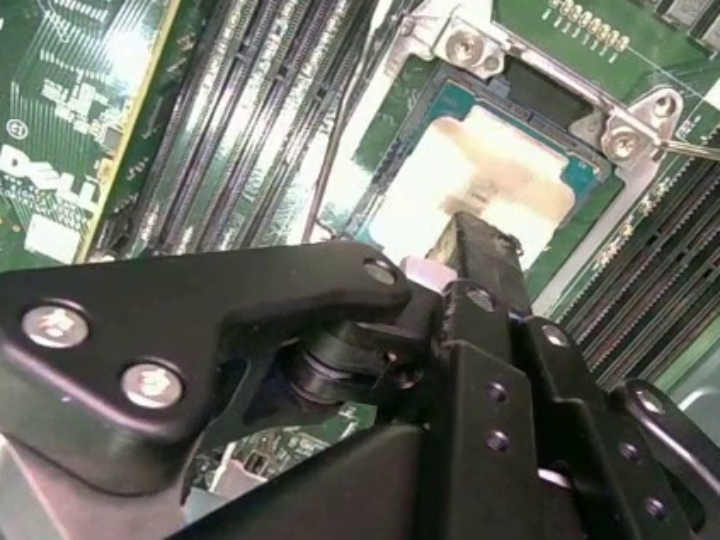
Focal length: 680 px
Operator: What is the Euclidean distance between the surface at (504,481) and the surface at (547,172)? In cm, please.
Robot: 11.0 cm
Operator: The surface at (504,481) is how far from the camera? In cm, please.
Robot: 7.4 cm
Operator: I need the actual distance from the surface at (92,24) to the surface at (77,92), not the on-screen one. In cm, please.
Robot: 1.8 cm
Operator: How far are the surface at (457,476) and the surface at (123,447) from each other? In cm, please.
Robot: 3.4 cm
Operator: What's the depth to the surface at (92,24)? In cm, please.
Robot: 16.8 cm
